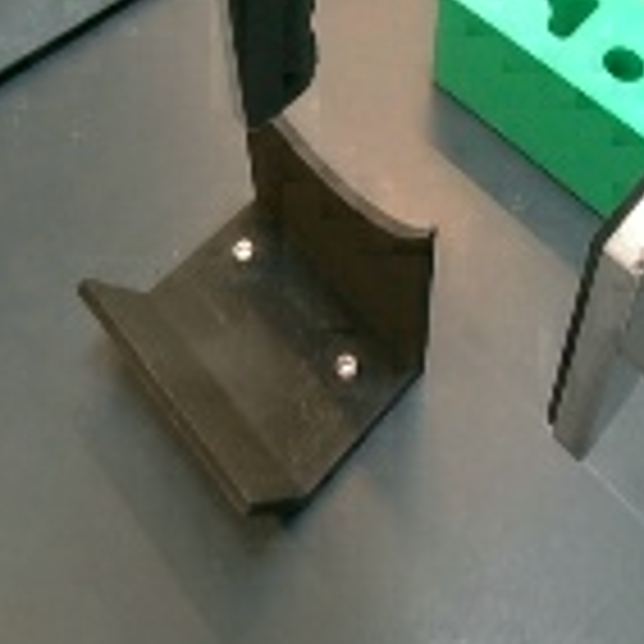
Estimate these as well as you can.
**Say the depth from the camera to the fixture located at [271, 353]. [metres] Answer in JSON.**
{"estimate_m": 0.343}

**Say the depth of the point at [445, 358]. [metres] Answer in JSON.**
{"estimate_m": 0.344}

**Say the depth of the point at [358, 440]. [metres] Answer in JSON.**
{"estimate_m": 0.322}

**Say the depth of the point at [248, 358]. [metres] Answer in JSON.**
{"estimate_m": 0.342}

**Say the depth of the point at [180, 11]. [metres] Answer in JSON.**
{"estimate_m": 0.482}

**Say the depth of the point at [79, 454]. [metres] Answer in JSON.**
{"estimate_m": 0.331}

